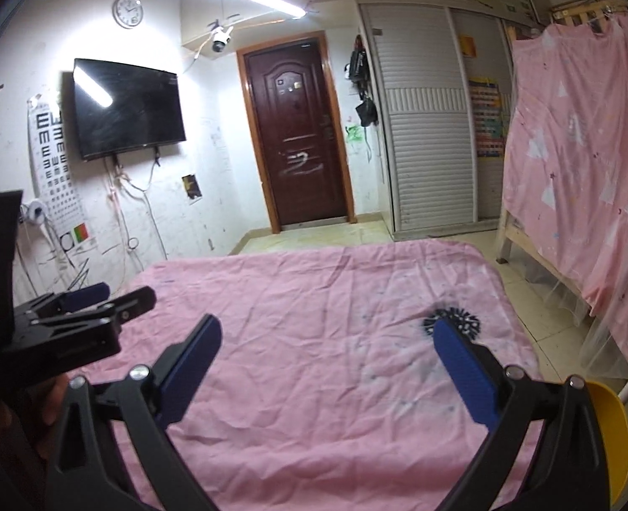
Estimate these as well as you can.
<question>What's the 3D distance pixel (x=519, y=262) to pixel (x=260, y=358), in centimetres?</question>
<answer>They're about 180.3 cm apart.</answer>
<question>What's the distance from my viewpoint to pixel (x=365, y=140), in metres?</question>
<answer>Pixel (x=365, y=140) sits about 2.286 m away.</answer>
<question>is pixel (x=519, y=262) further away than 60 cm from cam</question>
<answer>yes</answer>
